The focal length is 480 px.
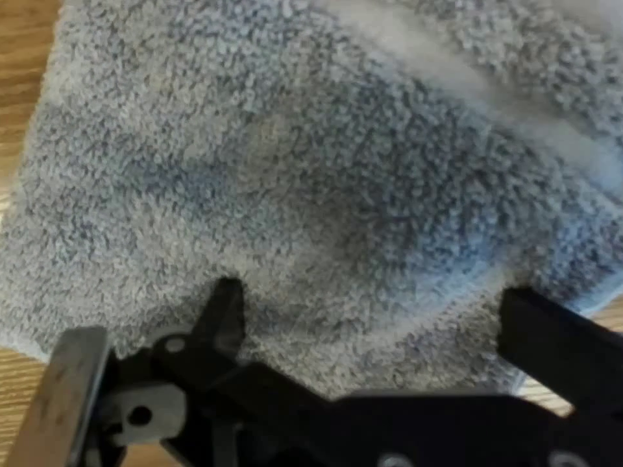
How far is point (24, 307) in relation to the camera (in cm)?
15.9

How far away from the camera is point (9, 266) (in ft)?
0.51

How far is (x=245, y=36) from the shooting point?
126mm

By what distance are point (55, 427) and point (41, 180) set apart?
8.8 cm

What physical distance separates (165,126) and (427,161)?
0.245ft

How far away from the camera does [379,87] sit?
12.8 centimetres

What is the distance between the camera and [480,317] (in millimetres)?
148

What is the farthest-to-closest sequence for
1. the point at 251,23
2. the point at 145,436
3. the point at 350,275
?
the point at 350,275 > the point at 251,23 > the point at 145,436

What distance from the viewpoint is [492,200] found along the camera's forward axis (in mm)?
133

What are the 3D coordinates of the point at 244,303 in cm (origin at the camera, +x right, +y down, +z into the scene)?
(-2.2, 2.2, 15.2)

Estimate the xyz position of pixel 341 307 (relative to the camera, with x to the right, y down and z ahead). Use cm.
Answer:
(0.9, 2.3, 15.0)

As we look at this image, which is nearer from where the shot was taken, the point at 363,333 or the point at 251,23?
the point at 251,23

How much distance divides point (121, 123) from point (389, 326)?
0.10m

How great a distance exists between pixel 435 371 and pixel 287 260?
0.06 meters

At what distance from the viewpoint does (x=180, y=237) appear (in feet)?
0.48

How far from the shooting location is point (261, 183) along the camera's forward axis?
0.458 feet

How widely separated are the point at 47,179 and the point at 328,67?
3.61 inches

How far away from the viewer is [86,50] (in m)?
0.13

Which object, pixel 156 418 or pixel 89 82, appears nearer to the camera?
pixel 156 418

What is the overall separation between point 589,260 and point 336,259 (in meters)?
0.07

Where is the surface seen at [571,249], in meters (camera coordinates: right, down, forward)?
(0.072, 0.004, 0.135)

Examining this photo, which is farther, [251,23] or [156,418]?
[251,23]

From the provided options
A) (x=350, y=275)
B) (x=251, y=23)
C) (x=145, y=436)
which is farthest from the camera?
(x=350, y=275)
